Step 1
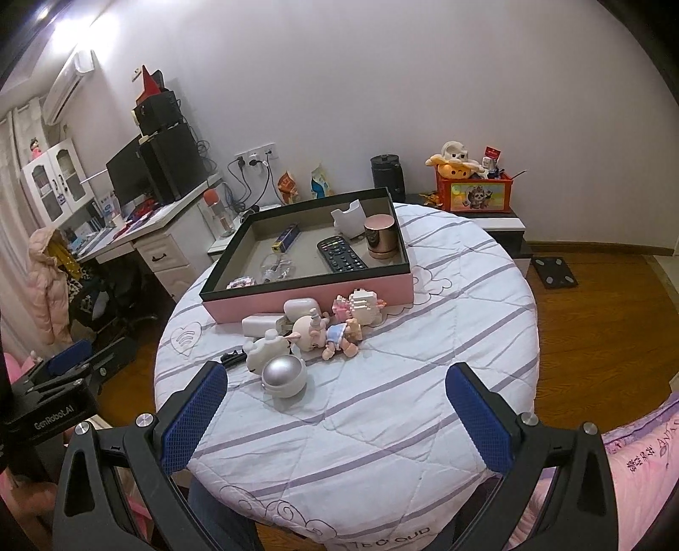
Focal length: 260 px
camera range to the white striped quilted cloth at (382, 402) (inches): 9
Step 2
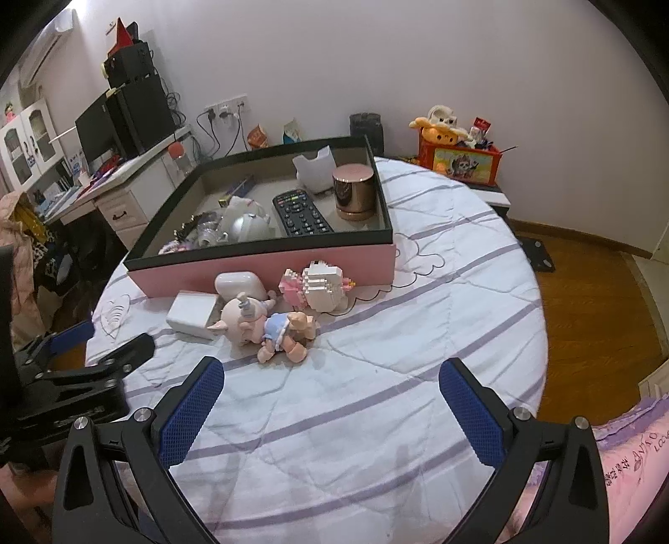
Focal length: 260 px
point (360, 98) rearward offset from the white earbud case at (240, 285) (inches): 27
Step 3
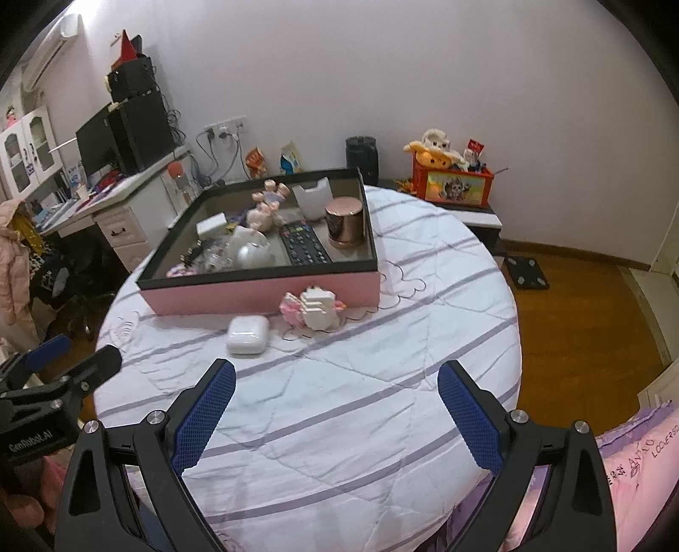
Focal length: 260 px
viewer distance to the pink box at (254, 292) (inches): 10
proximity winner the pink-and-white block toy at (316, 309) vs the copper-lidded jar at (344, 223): pink-and-white block toy
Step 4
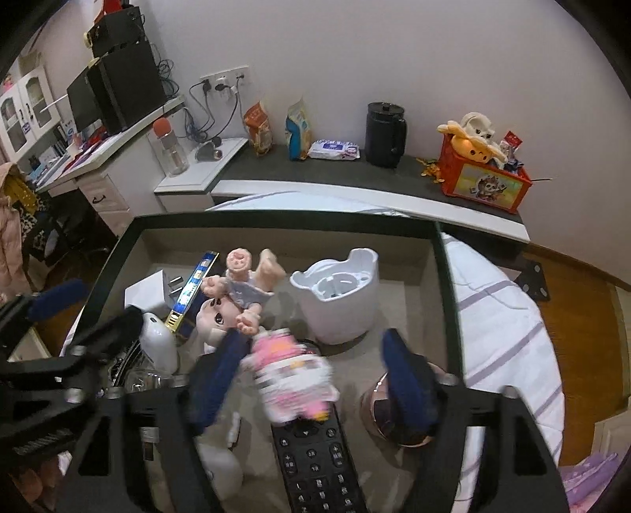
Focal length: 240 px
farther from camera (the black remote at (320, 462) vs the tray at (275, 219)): tray
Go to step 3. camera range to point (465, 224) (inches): 35
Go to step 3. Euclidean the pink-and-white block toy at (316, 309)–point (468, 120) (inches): 47
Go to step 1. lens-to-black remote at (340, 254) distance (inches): 15
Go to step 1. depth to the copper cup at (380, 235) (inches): 14
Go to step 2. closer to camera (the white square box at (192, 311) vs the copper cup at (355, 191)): white square box
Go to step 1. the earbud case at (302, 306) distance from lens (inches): 12
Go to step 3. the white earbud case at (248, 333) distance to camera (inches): 9
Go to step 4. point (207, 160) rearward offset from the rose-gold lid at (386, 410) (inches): 30
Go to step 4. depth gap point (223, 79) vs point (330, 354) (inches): 22
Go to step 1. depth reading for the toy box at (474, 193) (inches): 36
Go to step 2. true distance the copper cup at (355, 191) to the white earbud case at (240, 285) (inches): 6
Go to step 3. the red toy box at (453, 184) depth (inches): 35
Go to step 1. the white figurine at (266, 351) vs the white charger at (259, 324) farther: white charger
